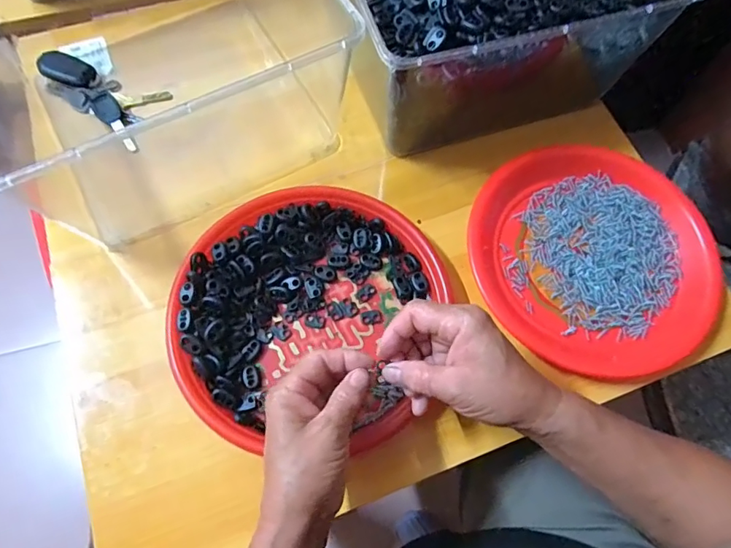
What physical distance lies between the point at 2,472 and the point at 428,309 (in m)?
1.128

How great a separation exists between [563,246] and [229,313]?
1.036ft

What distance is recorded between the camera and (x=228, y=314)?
400 millimetres

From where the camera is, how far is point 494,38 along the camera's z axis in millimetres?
382

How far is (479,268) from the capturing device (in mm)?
421

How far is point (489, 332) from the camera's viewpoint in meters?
0.295

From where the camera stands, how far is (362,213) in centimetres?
44.3

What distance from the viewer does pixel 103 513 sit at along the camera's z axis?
1.158 feet

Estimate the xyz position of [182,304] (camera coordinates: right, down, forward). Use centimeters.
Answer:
(-15.3, 2.6, 39.2)

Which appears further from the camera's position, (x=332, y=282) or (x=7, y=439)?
(x=7, y=439)

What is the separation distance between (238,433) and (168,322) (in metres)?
0.108

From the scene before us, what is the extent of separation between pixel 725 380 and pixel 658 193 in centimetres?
59.5

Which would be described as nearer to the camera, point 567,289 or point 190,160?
point 567,289

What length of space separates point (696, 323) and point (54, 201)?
0.601 meters

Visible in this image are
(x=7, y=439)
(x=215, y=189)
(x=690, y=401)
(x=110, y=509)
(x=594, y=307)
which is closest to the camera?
(x=110, y=509)

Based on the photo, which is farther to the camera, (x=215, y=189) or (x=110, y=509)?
(x=215, y=189)

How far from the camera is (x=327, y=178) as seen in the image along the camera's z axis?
1.609ft

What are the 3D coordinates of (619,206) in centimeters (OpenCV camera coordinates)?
(25.5, -6.8, 46.6)

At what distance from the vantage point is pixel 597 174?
47.7 centimetres

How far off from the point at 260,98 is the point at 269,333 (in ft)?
0.858

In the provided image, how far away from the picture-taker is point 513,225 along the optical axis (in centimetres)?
46.2

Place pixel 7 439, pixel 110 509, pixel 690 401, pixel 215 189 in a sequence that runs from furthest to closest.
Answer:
pixel 7 439 > pixel 690 401 > pixel 215 189 > pixel 110 509

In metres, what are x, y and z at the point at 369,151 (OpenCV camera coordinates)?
(0.004, -0.130, 0.501)
